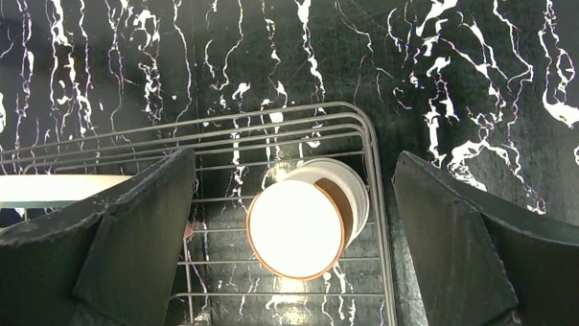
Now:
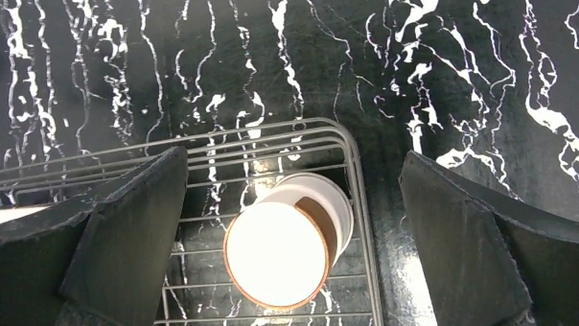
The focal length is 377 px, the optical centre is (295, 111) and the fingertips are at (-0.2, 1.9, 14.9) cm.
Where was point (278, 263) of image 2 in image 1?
[297, 237]
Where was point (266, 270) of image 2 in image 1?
[286, 243]
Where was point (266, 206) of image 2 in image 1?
[288, 183]
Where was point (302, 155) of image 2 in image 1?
[322, 142]
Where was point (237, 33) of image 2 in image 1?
[263, 25]
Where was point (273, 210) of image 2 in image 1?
[294, 187]
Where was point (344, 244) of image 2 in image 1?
[359, 227]
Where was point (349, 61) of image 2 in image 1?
[370, 54]
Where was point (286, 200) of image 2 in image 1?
[306, 179]
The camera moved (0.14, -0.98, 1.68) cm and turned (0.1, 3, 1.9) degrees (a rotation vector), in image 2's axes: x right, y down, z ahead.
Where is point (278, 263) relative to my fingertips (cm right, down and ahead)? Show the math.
In image 1: (297, 237)
Lens distortion: small
Corrected for the turn = (297, 237) rotated by (-0.1, -3, -1.9) degrees = (281, 238)
Disparity in y = 238 - 263 = -25 px
Pixels from centre = 238 - 111 = 127 px
Depth = (focal length · move down - pixels from centre · move ahead) / disparity = (377 · (-0.98) - 127 · 1.68) / (-25) = (-369.46 - 213.36) / (-25) = -582.82 / (-25) = 23.3 cm
Right of the camera = (x - centre x) · depth / focal length = (278 - 295) · 23.3 / 377 = -1.1 cm
Down from the camera = (y - centre y) · depth / focal length = (263 - 111) · 23.3 / 377 = 9.4 cm
Offset = (right, down, depth) - fingertips = (-1.1, 9.4, 23.3) - (-0.2, 1.9, 14.9) = (-0.9, 7.5, 8.4) cm
Between the fingers? no
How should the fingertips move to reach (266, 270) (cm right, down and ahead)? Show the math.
In image 1: (286, 243)
Lens distortion: small
Corrected for the turn = (286, 243) rotated by (-0.1, -3, -1.9) degrees = (271, 245)
Disparity in y = 245 - 270 = -25 px
Pixels from centre = 245 - 111 = 134 px
Depth = (focal length · move down - pixels from centre · move ahead) / disparity = (377 · (-0.98) - 134 · 1.68) / (-25) = (-369.46 - 225.12) / (-25) = -594.58 / (-25) = 23.8 cm
Right of the camera = (x - centre x) · depth / focal length = (266 - 295) · 23.8 / 377 = -1.8 cm
Down from the camera = (y - centre y) · depth / focal length = (270 - 111) · 23.8 / 377 = 10.0 cm
Offset = (right, down, depth) - fingertips = (-1.8, 10.0, 23.8) - (-0.2, 1.9, 14.9) = (-1.6, 8.1, 8.9) cm
Between the fingers? no
